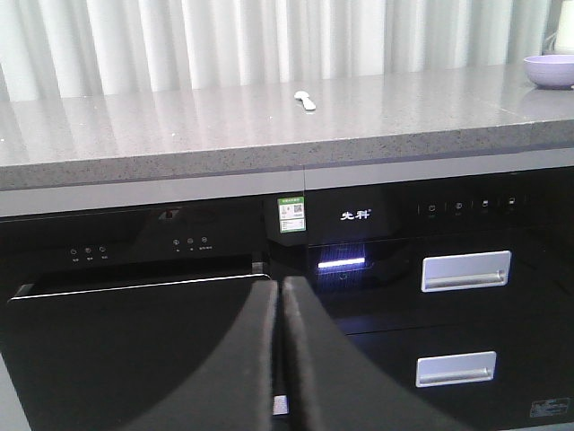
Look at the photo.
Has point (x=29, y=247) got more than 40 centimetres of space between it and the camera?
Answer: yes
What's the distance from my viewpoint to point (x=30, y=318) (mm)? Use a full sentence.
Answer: In camera coordinates, point (x=30, y=318) has a depth of 805 millimetres.
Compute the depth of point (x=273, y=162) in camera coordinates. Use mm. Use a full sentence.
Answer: Point (x=273, y=162) lies at roughly 726 millimetres from the camera.
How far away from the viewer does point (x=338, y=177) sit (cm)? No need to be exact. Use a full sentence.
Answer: From the lens, point (x=338, y=177) is about 75 centimetres away.
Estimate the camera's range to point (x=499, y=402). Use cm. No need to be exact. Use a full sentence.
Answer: The depth of point (x=499, y=402) is 99 centimetres.
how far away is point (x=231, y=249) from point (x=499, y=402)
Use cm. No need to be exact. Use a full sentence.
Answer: Measured in 3D, the distance from point (x=499, y=402) to point (x=231, y=249) is 70 centimetres.
